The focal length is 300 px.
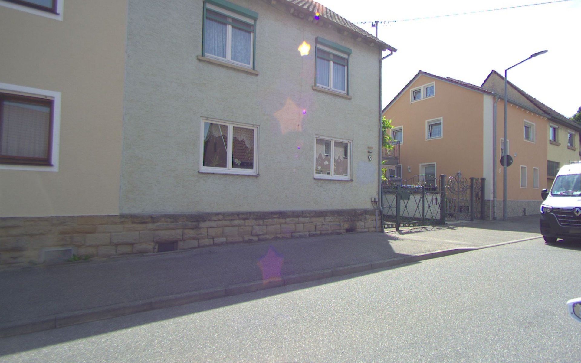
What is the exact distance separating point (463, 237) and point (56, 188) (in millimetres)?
10682

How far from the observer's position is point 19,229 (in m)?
5.35

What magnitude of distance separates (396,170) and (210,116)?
1559 cm

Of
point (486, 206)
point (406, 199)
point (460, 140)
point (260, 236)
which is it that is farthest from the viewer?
point (460, 140)

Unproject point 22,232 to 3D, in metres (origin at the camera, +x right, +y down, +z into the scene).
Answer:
(-4.89, 0.84, 5.39)

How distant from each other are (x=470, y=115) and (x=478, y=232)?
7.92 m

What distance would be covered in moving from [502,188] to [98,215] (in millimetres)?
17108

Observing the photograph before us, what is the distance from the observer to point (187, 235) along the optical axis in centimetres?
699

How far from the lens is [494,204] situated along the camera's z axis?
51.0 ft

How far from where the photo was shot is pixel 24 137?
5.81 meters

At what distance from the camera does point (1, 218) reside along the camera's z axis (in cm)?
527

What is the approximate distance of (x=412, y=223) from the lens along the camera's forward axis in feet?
42.1

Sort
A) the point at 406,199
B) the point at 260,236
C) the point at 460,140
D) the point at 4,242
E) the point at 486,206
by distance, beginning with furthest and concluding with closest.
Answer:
the point at 460,140
the point at 486,206
the point at 406,199
the point at 260,236
the point at 4,242

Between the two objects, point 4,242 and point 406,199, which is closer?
point 4,242

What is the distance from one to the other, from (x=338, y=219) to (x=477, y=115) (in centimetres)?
1111

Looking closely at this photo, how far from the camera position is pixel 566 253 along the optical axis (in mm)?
7178

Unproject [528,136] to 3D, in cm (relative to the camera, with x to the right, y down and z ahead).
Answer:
(1468, -284, 1859)

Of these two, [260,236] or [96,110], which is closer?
[96,110]

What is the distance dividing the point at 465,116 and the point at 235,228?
14.4 m

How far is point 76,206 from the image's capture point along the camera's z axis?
19.3 ft

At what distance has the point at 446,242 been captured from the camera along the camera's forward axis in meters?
8.23

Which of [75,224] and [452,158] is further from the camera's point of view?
[452,158]

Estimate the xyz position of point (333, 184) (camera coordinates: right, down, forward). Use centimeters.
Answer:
(133, 2, 962)
